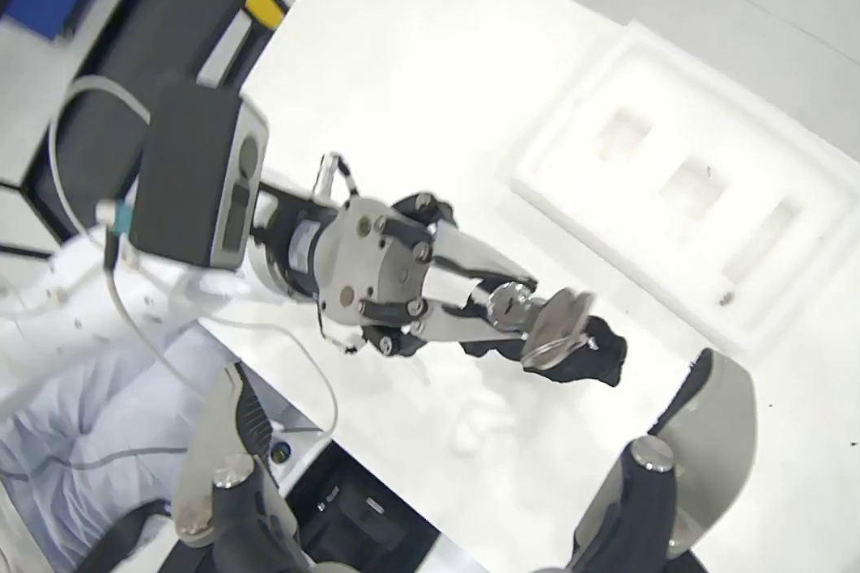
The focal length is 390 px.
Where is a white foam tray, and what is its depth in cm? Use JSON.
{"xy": [696, 197], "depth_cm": 38.0}
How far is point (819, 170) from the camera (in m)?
0.351
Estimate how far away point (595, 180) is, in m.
0.399
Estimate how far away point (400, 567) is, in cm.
83.1
